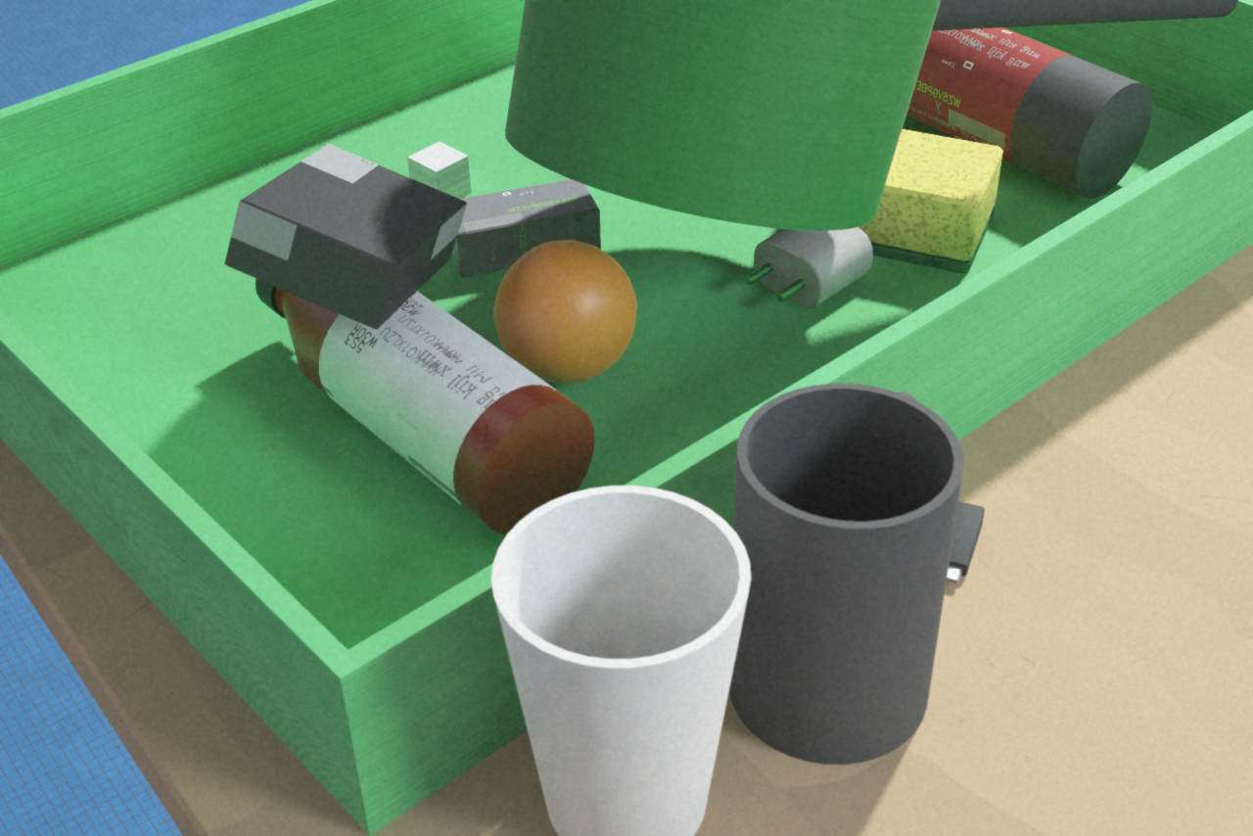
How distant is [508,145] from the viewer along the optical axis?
86.3 centimetres

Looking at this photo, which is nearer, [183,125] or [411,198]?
[411,198]

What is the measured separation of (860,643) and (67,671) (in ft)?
4.95

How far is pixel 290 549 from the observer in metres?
0.62

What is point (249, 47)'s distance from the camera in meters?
0.82

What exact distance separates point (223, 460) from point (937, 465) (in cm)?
30.2

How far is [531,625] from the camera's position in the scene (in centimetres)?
49.7

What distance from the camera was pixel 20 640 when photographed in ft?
6.11

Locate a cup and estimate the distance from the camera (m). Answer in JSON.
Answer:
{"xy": [623, 605], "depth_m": 0.517}

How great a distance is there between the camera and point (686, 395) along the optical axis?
2.275 ft

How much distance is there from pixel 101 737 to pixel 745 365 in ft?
4.14

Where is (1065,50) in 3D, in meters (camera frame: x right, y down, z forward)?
(0.247, -0.207, 0.915)

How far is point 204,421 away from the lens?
0.69 metres

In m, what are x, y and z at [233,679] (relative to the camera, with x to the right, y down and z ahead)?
(-0.137, 0.091, 0.567)

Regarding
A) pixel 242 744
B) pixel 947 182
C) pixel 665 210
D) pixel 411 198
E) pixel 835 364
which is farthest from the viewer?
pixel 665 210

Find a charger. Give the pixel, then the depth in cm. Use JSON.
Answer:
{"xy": [811, 263], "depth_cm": 72.6}

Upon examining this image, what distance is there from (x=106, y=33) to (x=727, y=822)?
2.89 meters

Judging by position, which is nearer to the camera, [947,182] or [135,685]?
[135,685]

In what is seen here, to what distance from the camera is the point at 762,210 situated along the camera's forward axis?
0.63 m
